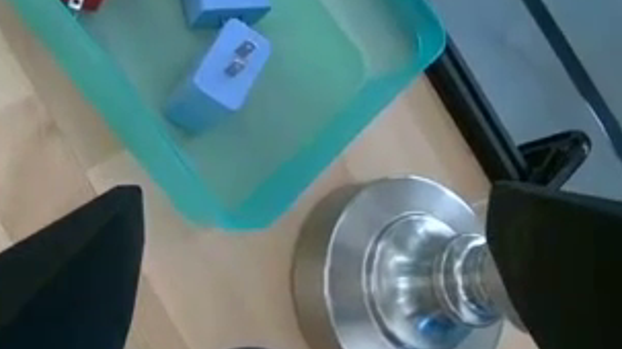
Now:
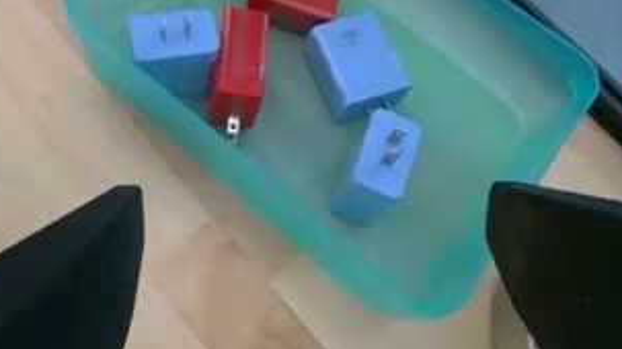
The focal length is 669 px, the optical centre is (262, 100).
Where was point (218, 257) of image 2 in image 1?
[34, 134]
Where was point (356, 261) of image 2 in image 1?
[177, 160]
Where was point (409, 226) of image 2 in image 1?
[237, 143]
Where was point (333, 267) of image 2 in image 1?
[153, 166]
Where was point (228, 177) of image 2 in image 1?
[62, 53]
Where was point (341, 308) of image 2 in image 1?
[153, 209]
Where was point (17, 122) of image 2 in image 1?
out of view
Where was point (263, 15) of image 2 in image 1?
out of view
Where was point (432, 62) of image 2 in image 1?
out of view
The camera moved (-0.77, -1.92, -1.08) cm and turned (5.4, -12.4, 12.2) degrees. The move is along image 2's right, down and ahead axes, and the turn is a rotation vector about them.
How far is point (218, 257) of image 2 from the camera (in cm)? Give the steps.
Match in image 1: (34, 134)
Lens distortion: small
Corrected for the turn = (34, 134) rotated by (-5.4, 12.4, -12.2) degrees = (202, 225)
Parallax in y = 225 - 257 = -32 px
Pixels from centre = 225 - 100 = 125 px
Depth = (focal length * move down - pixels from centre * move ahead) / parallax = (669 * (-1.92) - 125 * (-1.08)) / (-32) = (-1284.48 - (-135)) / (-32) = -1149.48 / (-32) = 35.9 cm
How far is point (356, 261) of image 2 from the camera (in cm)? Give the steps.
Match in image 1: (177, 160)
Lens distortion: small
Corrected for the turn = (177, 160) rotated by (-5.4, 12.4, -12.2) degrees = (343, 225)
Parallax in y = 225 - 261 = -36 px
Pixels from centre = 225 - 100 = 125 px
Depth = (focal length * move down - pixels from centre * move ahead) / parallax = (669 * (-1.92) - 125 * (-1.08)) / (-36) = (-1284.48 - (-135)) / (-36) = -1149.48 / (-36) = 31.9 cm
